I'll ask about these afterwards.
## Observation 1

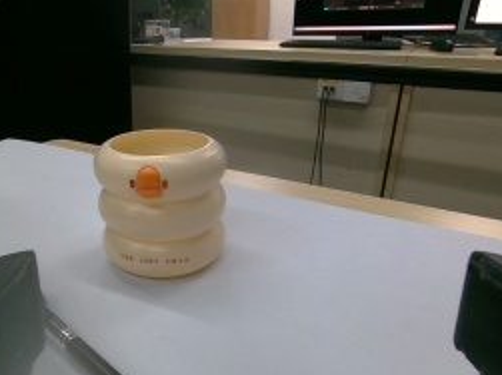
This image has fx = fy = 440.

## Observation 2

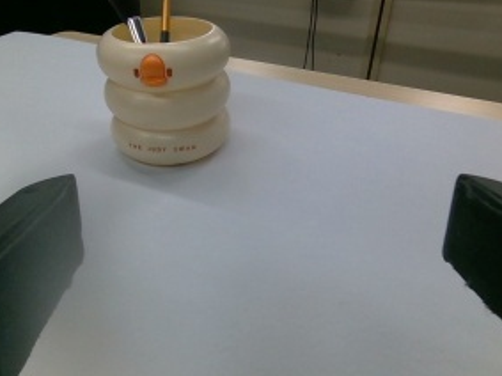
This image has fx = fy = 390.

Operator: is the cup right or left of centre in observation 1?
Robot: left
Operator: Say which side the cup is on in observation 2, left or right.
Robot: left
